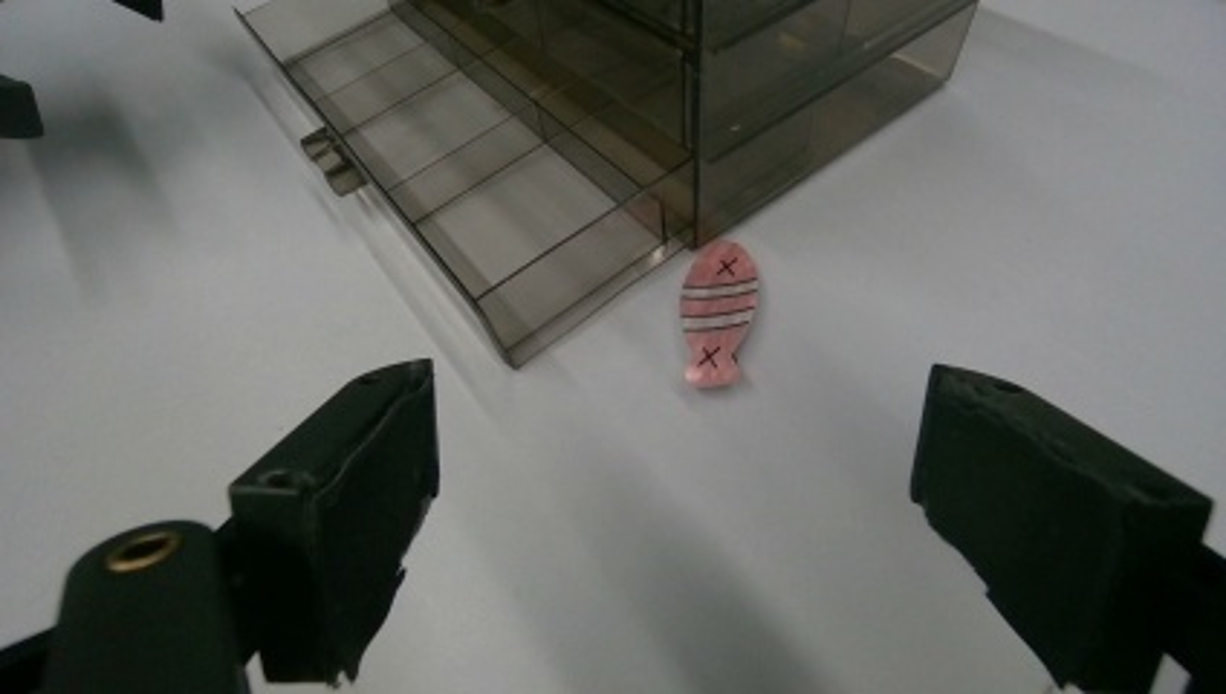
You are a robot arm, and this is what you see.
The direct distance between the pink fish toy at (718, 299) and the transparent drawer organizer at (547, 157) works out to 95 mm.
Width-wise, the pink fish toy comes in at 22 mm.
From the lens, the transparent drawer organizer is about 243 mm away.
